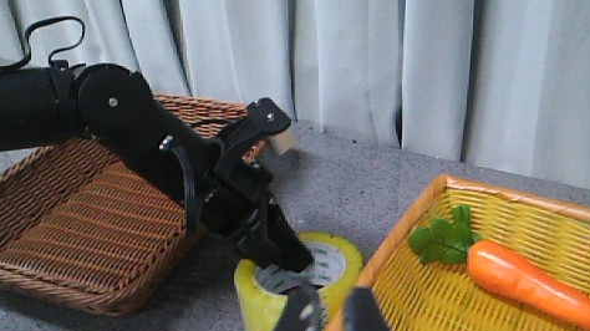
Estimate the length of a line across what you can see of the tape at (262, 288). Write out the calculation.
True size: about 11.2 cm
Edge pixels: (239, 304), (363, 261)
Apparent size = sqrt((363 - 239)^2 + (304 - 261)^2) = 131 px
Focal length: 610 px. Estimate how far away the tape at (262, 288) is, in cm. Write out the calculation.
Depth = focal length * true size / apparent size = 610 * 11.2 / 131 = 52.2 cm
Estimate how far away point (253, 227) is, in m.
0.480
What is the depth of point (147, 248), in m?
0.614
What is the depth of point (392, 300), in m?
0.506
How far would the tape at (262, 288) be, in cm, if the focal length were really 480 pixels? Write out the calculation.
Depth = focal length * true size / apparent size = 480 * 11.2 / 131 = 41.0 cm
